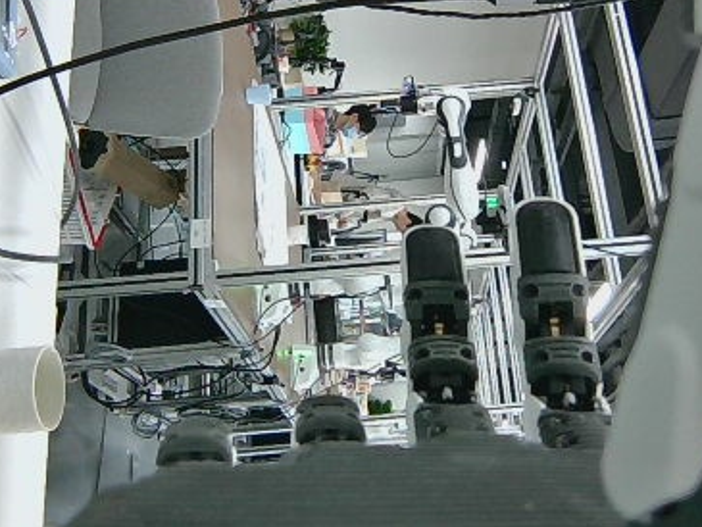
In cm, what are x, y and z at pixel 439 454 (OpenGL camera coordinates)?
(1.0, -2.1, -9.9)

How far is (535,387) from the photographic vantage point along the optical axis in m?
0.210

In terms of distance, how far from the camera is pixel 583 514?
0.086 m

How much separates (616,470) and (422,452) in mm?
25

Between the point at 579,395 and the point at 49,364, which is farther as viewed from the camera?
the point at 49,364

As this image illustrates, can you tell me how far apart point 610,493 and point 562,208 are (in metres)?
0.171

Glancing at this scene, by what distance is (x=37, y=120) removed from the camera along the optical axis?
45.74 inches

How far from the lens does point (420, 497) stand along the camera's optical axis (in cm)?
9.0

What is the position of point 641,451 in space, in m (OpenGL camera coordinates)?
(0.025, -0.016, -0.078)

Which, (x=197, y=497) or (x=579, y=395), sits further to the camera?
(x=579, y=395)

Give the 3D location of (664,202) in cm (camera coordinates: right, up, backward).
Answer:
(2.9, 0.6, -8.1)

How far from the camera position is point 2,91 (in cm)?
51.8

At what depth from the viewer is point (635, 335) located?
0.081 metres

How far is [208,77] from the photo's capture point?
1.765 m

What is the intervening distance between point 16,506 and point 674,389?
3.501ft

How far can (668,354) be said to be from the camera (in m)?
0.077

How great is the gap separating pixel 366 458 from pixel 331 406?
0.125 metres

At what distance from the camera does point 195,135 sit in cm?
177.5

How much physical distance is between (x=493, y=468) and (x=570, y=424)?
10.6 centimetres

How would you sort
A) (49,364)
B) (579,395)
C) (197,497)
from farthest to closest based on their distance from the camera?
(49,364), (579,395), (197,497)

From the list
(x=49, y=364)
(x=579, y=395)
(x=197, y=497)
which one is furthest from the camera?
(x=49, y=364)

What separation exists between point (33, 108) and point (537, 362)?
1.064 m
